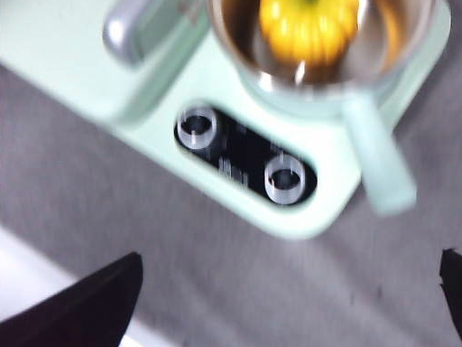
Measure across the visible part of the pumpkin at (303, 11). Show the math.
Physical size ≈ 7.5 cm
Opposite edges: (259, 10), (357, 14)
Size in the image = √((357 − 259)² + (14 − 10)²) = 98 px
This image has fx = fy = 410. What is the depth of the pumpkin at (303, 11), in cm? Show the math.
Distance = focal length × physical size ÷ size in the image = 410 × 7.5 ÷ 98 = 31.4 cm
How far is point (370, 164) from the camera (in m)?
0.27
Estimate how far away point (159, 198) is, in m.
0.40
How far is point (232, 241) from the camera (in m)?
0.39
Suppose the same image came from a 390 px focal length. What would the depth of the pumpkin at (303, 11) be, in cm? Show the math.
Distance = focal length × physical size ÷ size in the image = 390 × 7.5 ÷ 98 = 29.8 cm
